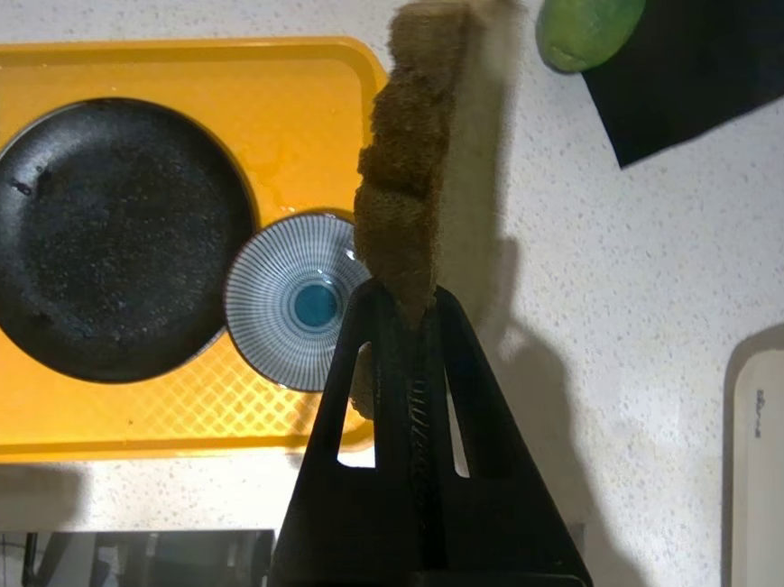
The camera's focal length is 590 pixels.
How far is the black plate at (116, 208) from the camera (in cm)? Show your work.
Physical size ≈ 20.4 cm
Edges: (65, 373), (150, 103)
Size in pixels = √((150 − 65)² + (373 − 103)²) = 283 px
Distance = focal length × physical size / size in pixels = 590 × 20.4 / 283 = 42.5 cm
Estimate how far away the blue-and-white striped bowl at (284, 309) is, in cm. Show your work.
Physical size ≈ 11.3 cm
Edges: (259, 372), (325, 213)
Size in pixels = √((325 − 259)² + (372 − 213)²) = 172 px
Distance = focal length × physical size / size in pixels = 590 × 11.3 / 172 = 38.8 cm
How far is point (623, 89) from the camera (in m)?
0.445
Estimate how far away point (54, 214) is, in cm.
42.8
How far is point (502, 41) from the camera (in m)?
0.443
